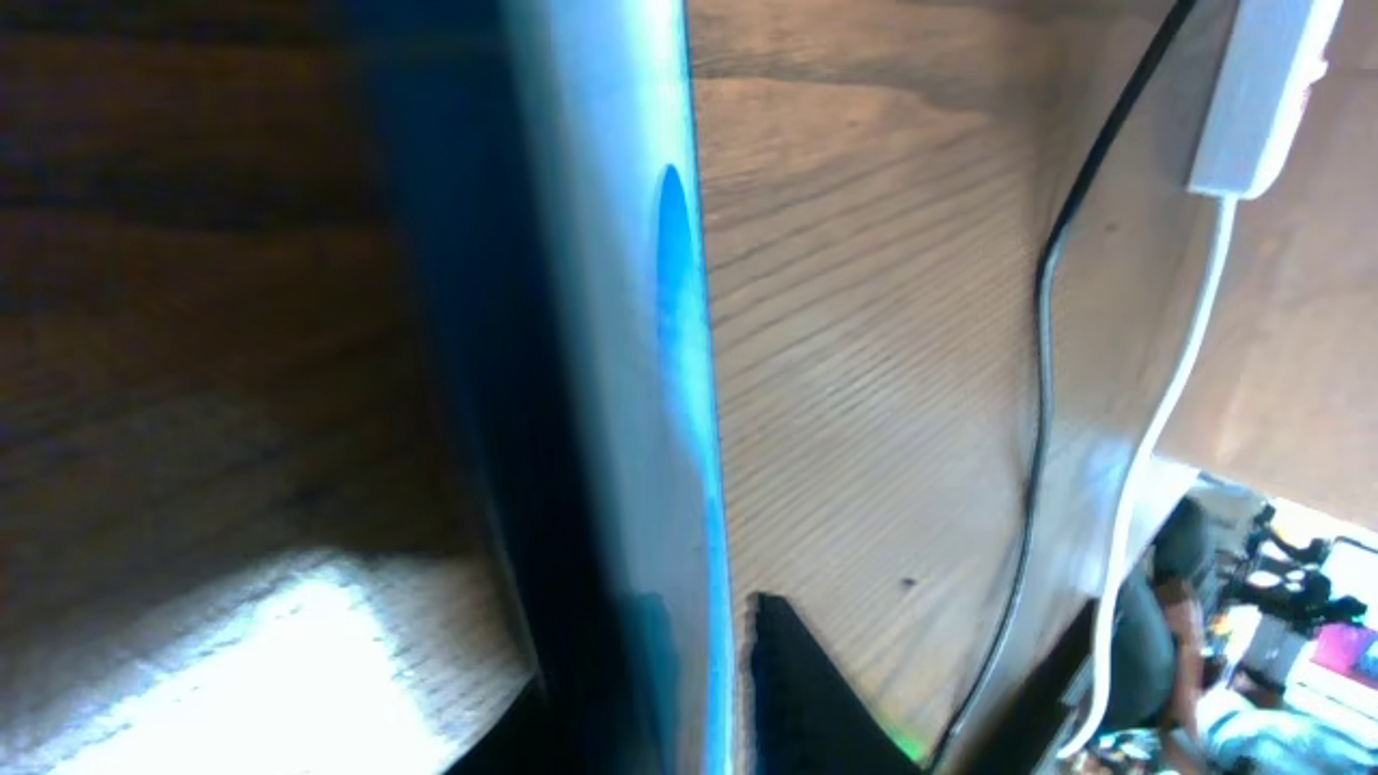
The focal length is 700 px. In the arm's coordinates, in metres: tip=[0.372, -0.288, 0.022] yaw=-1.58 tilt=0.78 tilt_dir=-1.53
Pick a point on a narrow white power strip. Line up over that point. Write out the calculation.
Narrow white power strip: at (1280, 35)
Going straight down, the gripper lands at: (559, 539)
Gap right in the picture ~ 0.319 m
Gap up in the picture ~ 0.087 m
Picture right, in the arm's axes = (cos(yaw), sin(yaw)) = (cos(-1.58), sin(-1.58)) = (-0.009, -1.000)
Picture up, in the arm's axes = (-sin(yaw), cos(yaw)) = (1.000, -0.009)
Move = gap right * picture right + gap up * picture up = 0.319 * (-0.009, -1.000) + 0.087 * (1.000, -0.009) = (0.084, -0.320) m
Target = tip + move = (0.372, -0.288) + (0.084, -0.320) = (0.456, -0.608) m
Distance to move = sqrt(0.084**2 + (-0.320)**2) = 0.331 m
Lined up already (within 0.02 m)? 0.331 >= 0.02, so no
